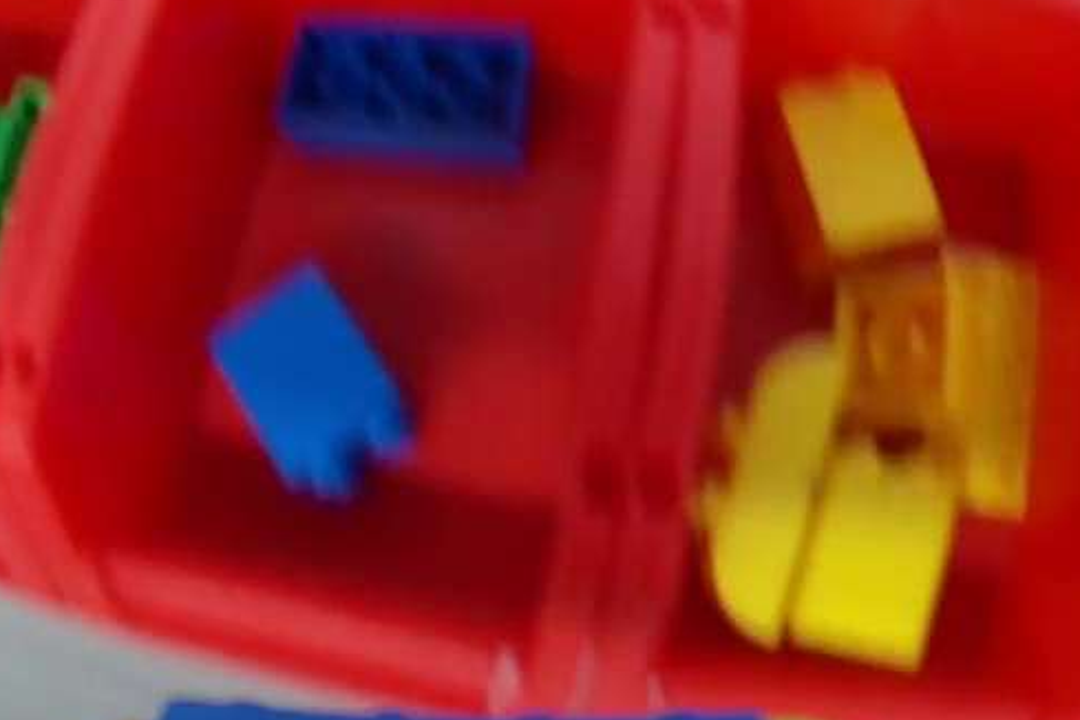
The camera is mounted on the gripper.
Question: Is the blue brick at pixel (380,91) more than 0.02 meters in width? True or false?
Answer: True.

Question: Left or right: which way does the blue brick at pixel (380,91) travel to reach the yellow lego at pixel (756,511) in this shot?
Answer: Right.

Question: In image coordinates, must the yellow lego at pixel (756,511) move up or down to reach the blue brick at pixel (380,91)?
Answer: Up.

